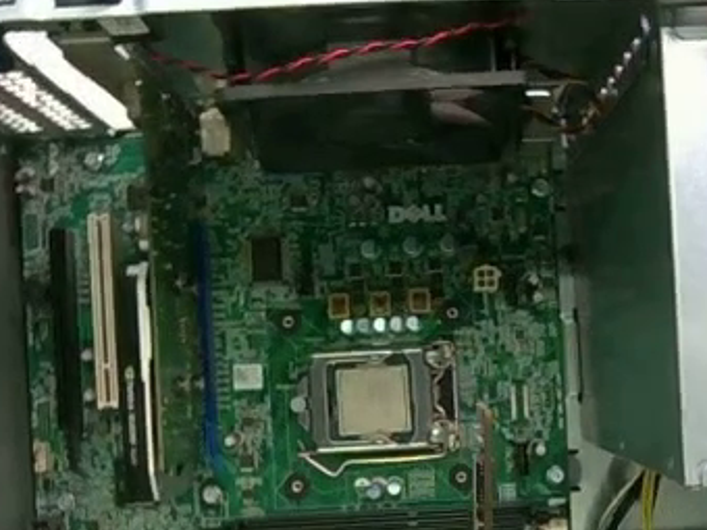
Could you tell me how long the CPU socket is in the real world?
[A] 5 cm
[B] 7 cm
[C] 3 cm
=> [B]
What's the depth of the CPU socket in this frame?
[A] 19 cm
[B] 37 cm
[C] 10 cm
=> [B]
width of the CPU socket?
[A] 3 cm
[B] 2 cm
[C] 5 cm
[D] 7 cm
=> [C]
